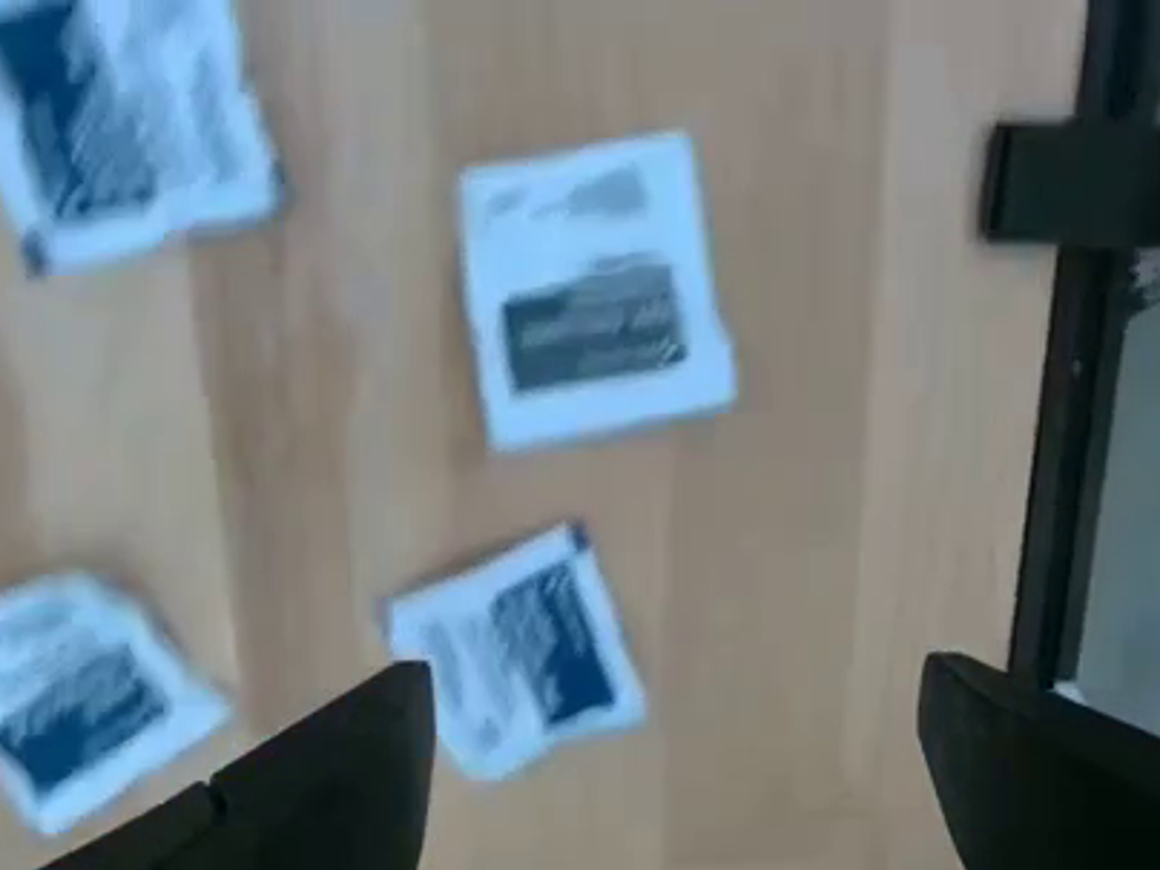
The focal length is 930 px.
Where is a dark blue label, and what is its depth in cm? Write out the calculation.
Pixel: (101, 704)
Opposite edges: (18, 766), (139, 677)
Apparent size = sqrt((139 - 18)^2 + (766 - 677)^2) = 150 px
Real size ≈ 3.1 cm
Distance from the camera = focal length * real size / apparent size = 930 * 3.1 / 150 = 19.2 cm
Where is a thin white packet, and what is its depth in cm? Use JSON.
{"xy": [509, 627], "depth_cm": 20.2}
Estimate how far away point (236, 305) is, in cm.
17.5
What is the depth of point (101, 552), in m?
0.182
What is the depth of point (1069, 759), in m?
0.078
